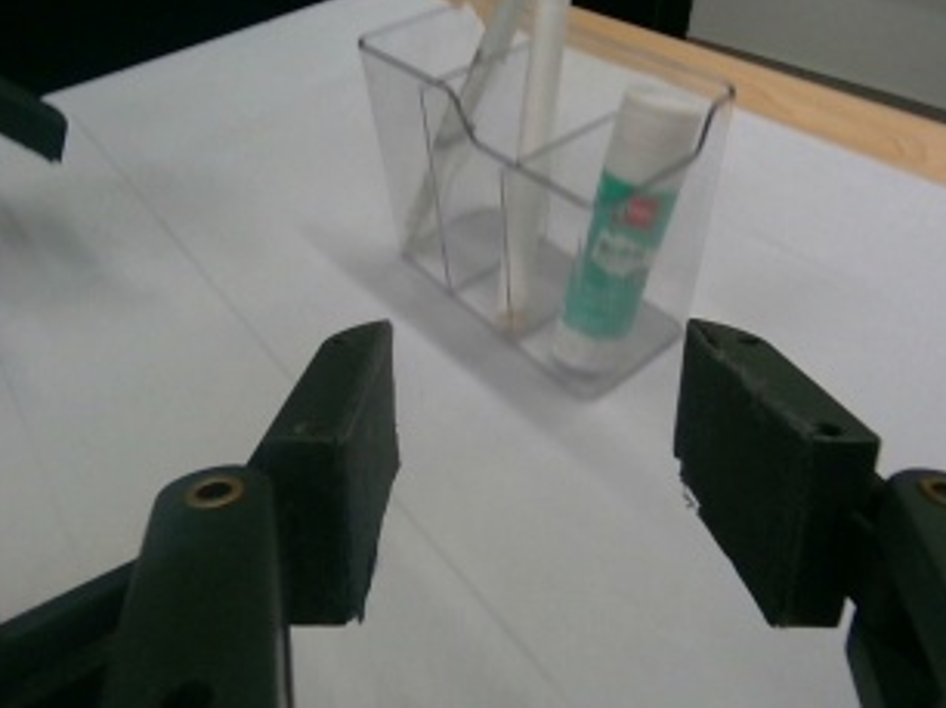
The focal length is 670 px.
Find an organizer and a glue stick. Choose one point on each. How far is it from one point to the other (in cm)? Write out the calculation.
Organizer: pixel (459, 174), depth ≈ 23.4 cm
Glue stick: pixel (660, 119), depth ≈ 20.5 cm
Gap across the image ≈ 6.3 cm
Depth gap = 23.4 − 20.5 = 2.9 cm
Total distance = √(gap across the image² + depth gap²) = √(6.3² + 2.9²) = 6.9 cm
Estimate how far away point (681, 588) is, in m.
0.20
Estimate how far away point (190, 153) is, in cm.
40.5
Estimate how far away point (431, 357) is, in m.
0.27
